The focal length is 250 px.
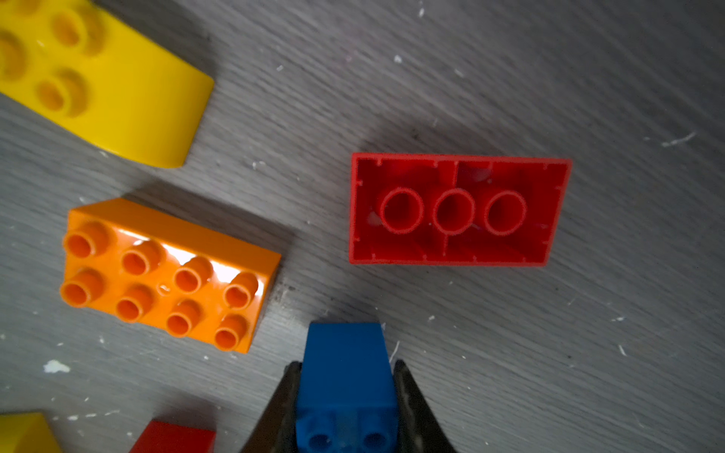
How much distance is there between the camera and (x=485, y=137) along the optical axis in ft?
0.295

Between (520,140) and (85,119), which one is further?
(520,140)

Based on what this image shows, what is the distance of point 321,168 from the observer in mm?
92

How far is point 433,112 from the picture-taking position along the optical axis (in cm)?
8.7

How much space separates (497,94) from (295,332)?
11.5 cm

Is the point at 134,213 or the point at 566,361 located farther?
the point at 566,361

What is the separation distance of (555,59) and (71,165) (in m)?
0.171

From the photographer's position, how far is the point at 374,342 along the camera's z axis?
9.9 cm

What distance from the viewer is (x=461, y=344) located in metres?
0.112

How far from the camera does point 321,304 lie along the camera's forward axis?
10.6cm

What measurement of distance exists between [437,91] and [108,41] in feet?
0.306

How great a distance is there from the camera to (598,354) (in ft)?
0.374

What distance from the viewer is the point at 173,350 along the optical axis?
0.365 feet

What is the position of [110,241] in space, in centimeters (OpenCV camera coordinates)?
(-7.5, 0.4, 8.0)

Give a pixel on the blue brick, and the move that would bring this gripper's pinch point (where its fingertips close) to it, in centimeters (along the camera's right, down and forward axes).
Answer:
(345, 392), offset (-0.2, -0.3, -1.5)

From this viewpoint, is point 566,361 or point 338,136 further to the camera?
point 566,361

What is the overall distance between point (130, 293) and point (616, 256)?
17.9 centimetres

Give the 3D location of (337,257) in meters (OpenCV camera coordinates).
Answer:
(-0.005, 0.011, 0.101)
